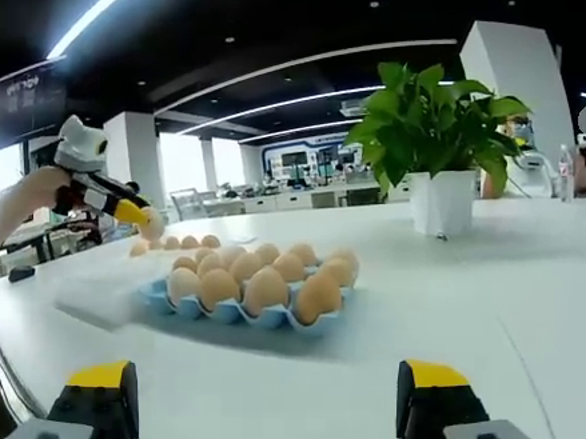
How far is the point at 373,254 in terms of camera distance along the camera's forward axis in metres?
0.458

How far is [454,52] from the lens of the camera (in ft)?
10.288

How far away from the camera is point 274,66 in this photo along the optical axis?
11.540ft

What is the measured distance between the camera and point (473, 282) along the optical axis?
28.0 cm

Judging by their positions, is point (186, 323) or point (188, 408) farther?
point (186, 323)

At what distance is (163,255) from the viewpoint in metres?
0.475

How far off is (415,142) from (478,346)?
378 mm

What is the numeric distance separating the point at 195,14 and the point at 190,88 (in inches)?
67.63

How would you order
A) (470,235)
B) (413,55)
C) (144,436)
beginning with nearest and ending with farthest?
(144,436), (470,235), (413,55)

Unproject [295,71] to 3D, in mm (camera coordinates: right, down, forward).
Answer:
(81, -2261, 3858)

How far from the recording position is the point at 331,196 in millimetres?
3368

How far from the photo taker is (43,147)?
5.052 ft

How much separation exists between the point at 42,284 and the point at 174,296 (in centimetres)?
48.3

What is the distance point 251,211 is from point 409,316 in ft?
9.757

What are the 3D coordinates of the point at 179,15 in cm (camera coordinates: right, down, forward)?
(-102.5, -199.2, 200.4)

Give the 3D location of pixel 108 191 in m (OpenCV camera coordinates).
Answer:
(-0.252, -0.042, 0.325)

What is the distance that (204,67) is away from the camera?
316.8cm

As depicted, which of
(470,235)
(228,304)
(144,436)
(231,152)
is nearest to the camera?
(144,436)

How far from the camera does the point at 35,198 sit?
279 millimetres

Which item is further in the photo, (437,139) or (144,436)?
(437,139)

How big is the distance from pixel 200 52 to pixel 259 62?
0.851 metres

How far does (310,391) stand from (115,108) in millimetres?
4730

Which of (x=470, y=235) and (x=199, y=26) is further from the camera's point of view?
(x=199, y=26)
